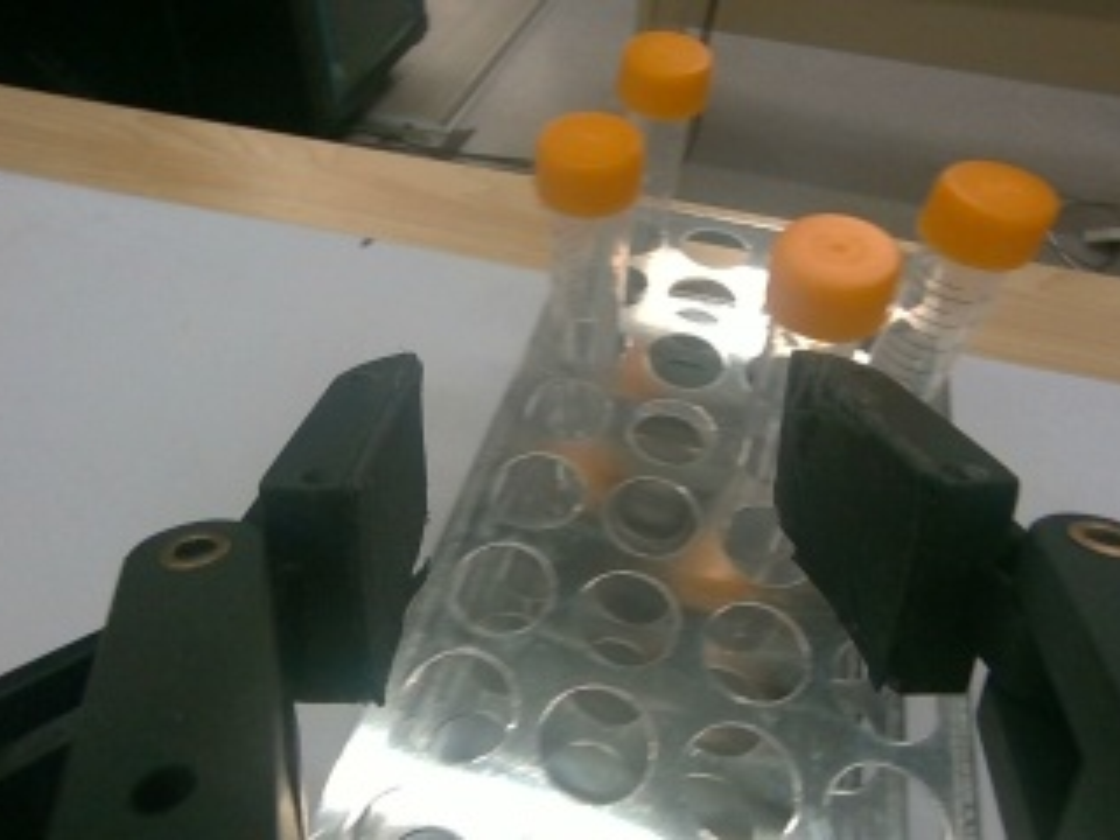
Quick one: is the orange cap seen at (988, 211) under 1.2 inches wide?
yes

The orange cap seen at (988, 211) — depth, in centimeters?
13

